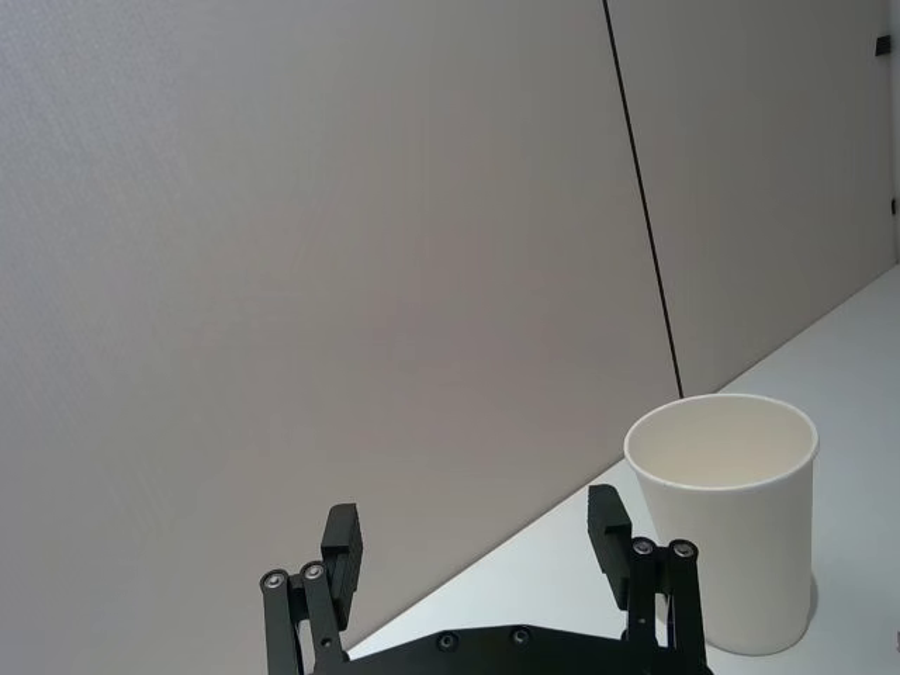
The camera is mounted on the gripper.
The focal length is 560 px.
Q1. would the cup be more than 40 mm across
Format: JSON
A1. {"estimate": true}

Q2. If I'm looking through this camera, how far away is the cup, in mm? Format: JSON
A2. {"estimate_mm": 245}

